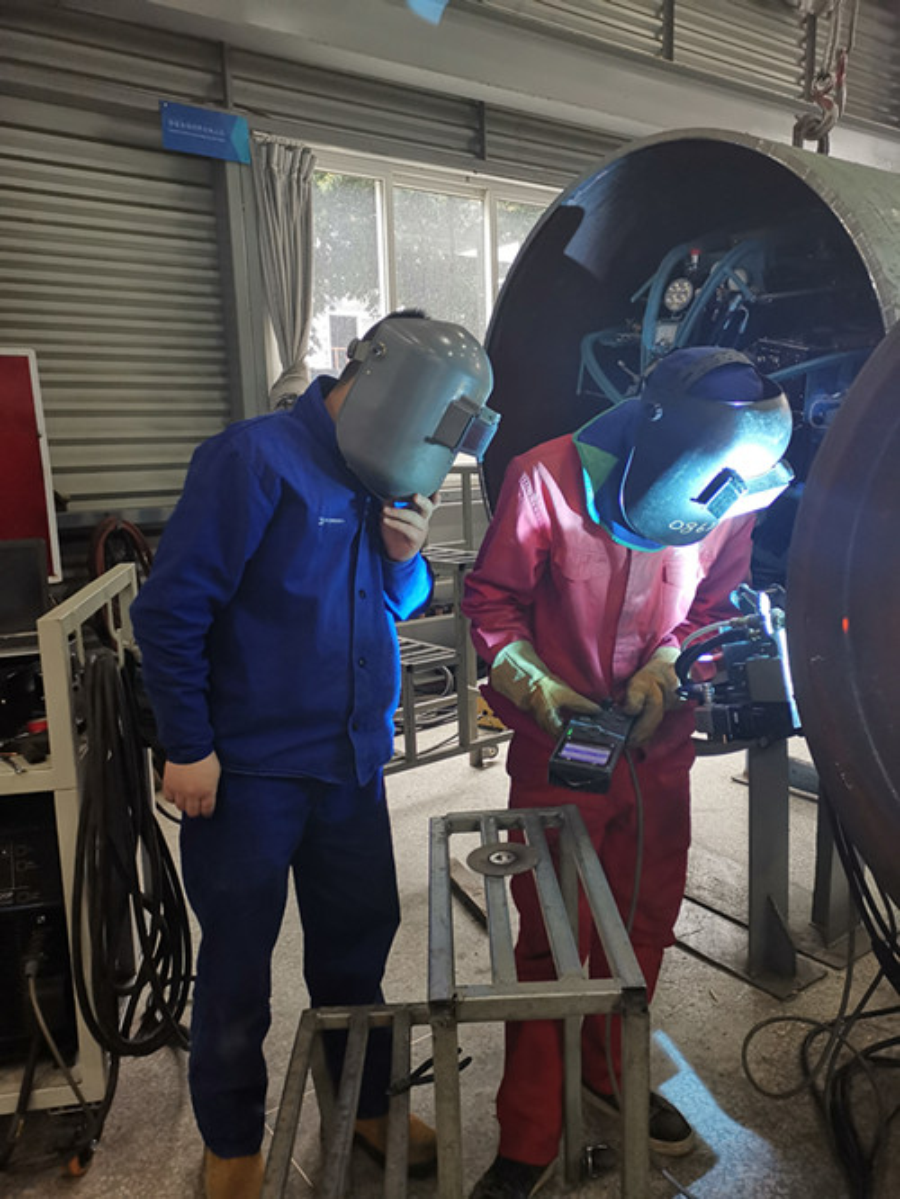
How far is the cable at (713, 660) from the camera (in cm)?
152.0
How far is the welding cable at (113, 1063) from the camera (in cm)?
182.0
